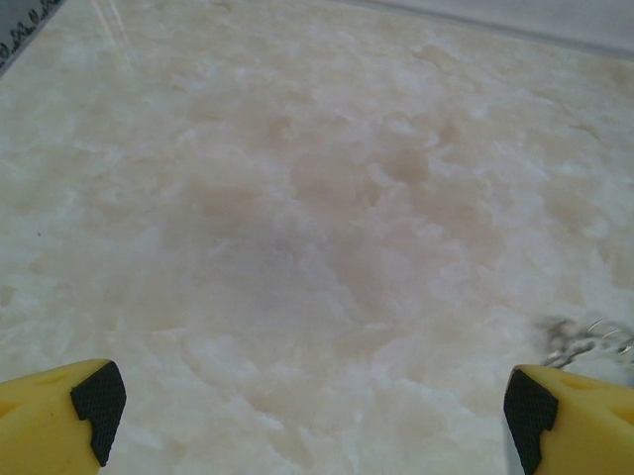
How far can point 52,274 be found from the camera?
25.3 centimetres

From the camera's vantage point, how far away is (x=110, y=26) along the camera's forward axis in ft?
1.212

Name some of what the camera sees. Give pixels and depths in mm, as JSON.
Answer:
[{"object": "bench", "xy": [298, 219], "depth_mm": 285}]

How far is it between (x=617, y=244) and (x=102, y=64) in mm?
453

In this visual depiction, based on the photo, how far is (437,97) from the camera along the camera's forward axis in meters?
0.354

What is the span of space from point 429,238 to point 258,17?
284 mm

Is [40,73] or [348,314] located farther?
[40,73]

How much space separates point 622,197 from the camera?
1.036 feet

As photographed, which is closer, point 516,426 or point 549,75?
point 516,426

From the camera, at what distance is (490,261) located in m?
0.280

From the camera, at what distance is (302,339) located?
0.805 ft

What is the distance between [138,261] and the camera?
26.1 centimetres

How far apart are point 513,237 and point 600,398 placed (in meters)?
0.241

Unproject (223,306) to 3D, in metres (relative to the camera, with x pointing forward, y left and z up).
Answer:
(0.252, 0.056, -0.042)

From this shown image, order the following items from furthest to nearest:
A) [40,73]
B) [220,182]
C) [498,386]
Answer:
[40,73] > [220,182] > [498,386]

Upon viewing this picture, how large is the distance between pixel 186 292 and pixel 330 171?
14.1cm

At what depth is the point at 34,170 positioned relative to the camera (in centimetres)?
28.9

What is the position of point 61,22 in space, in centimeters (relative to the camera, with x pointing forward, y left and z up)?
(36.7, 23.7, 20.9)
